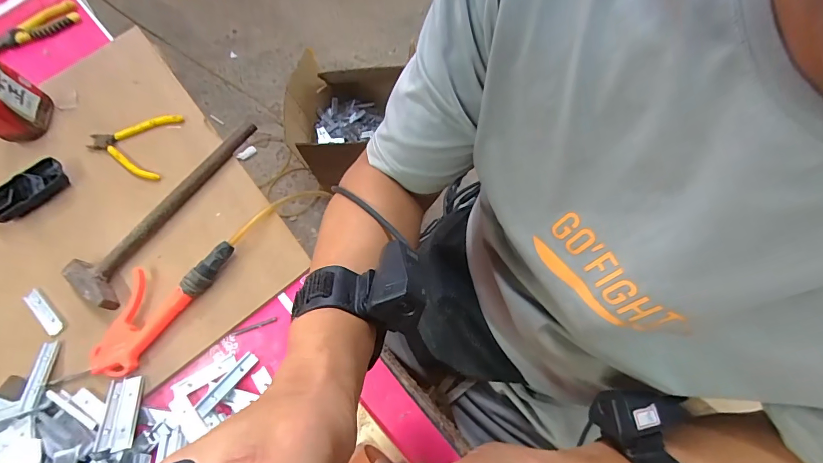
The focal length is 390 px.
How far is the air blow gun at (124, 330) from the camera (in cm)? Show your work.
Opposite edges: (52, 384), (232, 246)
Real span across the view ≈ 28.4 cm
Span in pixels = √((232 − 52)² + (384 − 246)²) = 227 px
Depth = focal length × real span ÷ span in pixels = 390 × 28.4 ÷ 227 = 48.8 cm
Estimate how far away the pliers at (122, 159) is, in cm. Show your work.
Opposite edges: (87, 147), (184, 120)
Real span across the view ≈ 15.7 cm
Span in pixels = √((184 − 87)² + (147 − 120)²) = 101 px
Depth = focal length × real span ÷ span in pixels = 390 × 15.7 ÷ 101 = 60.6 cm
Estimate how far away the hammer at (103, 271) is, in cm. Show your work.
Opposite edges: (65, 279), (257, 128)
Real span across the view ≈ 34.3 cm
Span in pixels = √((257 − 65)² + (279 − 128)²) = 244 px
Depth = focal length × real span ÷ span in pixels = 390 × 34.3 ÷ 244 = 54.8 cm
